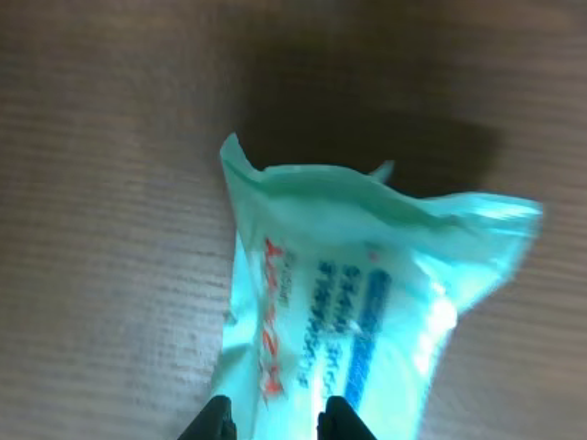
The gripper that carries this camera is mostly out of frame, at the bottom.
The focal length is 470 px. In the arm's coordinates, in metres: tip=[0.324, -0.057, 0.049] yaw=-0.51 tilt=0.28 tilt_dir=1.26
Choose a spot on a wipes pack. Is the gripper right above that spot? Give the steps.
Wipes pack: pixel (364, 262)
Going straight down, the gripper lands at: (271, 386)
Gap right in the picture ≈ 0.022 m
Gap up in the picture ≈ 0.031 m
Picture right, in the arm's axes = (cos(yaw), sin(yaw)) = (cos(-0.51), sin(-0.51)) = (0.873, -0.488)
Picture up, in the arm's axes = (-sin(yaw), cos(yaw)) = (0.488, 0.873)
Move = gap right * picture right + gap up * picture up = 0.022 * (0.873, -0.488) + 0.031 * (0.488, 0.873) = (0.034, 0.016) m
Goal = tip + move = (0.324, -0.057) + (0.034, 0.016) = (0.358, -0.041) m
Length of the move = sqrt(0.034^2 + 0.016^2) = 0.038 m
Lined up (within 0.02 m)? 0.038 >= 0.02, so no
